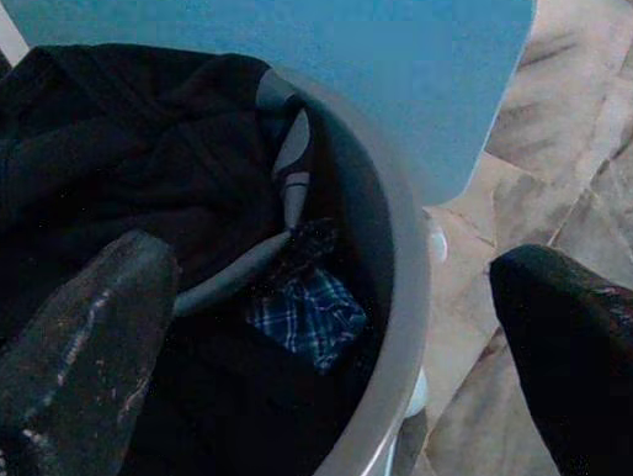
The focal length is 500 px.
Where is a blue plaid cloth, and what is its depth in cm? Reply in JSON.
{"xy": [312, 317], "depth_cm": 26.2}
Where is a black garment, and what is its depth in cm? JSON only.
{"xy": [602, 366], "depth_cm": 6.9}
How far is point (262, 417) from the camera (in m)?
0.216
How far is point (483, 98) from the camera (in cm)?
30.2
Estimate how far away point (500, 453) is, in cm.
68.9
